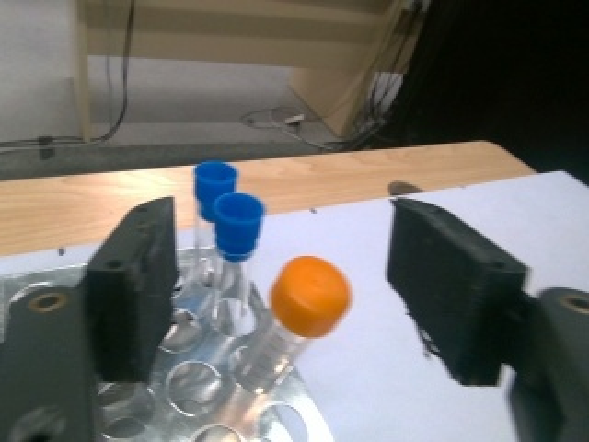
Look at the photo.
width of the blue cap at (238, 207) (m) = 0.014
